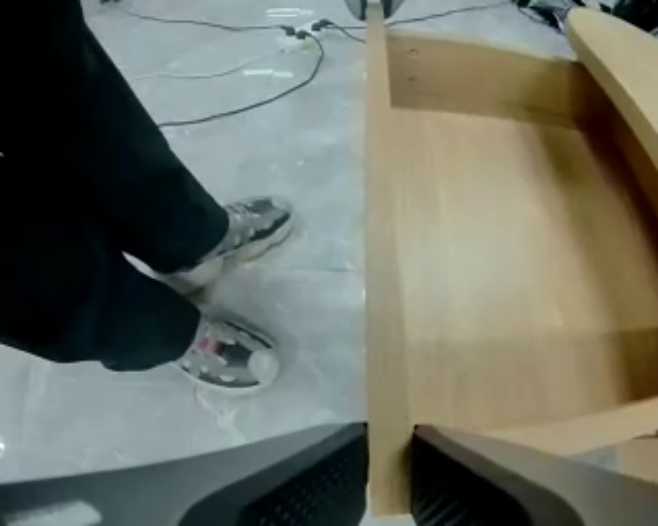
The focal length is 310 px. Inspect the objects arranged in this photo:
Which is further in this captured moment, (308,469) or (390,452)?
(390,452)

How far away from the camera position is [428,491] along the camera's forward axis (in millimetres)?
84

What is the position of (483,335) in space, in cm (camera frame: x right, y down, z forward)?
(9.3, 4.4, 16.9)

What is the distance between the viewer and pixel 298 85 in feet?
2.81

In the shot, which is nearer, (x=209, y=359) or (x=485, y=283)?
(x=485, y=283)

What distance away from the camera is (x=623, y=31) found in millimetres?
226

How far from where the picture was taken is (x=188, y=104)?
0.85m

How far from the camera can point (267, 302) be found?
0.56m

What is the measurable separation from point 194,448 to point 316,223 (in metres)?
0.46

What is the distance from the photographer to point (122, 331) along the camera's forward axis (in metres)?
0.35

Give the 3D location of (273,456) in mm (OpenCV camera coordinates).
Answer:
(-17, 53, 78)

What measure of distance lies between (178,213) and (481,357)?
44.4 cm

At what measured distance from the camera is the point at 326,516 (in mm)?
79

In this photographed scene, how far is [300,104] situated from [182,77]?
1.492 feet

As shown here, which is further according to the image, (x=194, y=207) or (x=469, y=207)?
(x=194, y=207)

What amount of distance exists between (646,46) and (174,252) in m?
0.73

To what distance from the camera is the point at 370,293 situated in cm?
11.9

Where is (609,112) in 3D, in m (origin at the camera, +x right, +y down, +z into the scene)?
(0.294, -0.171, 0.234)

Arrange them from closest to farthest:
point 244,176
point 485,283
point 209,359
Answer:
point 485,283, point 209,359, point 244,176

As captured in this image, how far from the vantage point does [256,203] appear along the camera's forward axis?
23.10 inches

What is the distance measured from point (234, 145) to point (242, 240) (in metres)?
0.33

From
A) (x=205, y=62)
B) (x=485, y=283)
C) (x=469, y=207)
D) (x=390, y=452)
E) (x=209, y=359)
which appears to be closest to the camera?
(x=390, y=452)

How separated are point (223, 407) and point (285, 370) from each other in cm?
12.1
